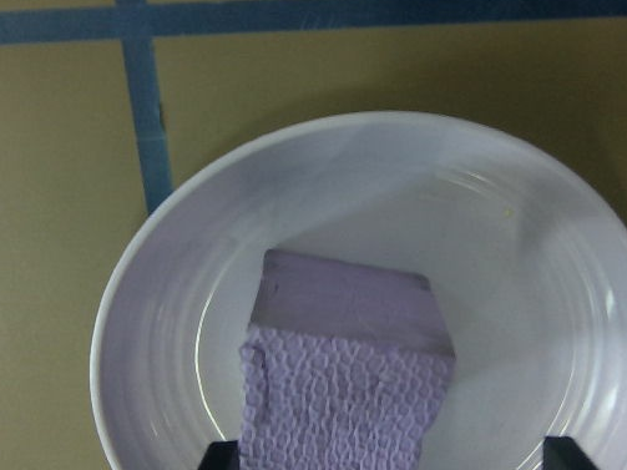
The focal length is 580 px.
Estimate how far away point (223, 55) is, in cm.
18.6
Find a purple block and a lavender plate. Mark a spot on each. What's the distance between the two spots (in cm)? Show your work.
Purple block: at (345, 399), depth ≈ 15.4 cm
Lavender plate: at (564, 277), depth ≈ 20.6 cm
Offset across the image ≈ 8.4 cm
Depth offset = 20.6 − 15.4 = 5.2 cm
Total distance = √(offset across the image² + depth offset²) = √(8.4² + 5.2²) = 9.9 cm
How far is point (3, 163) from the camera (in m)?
0.195
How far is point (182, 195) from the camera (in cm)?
17.4
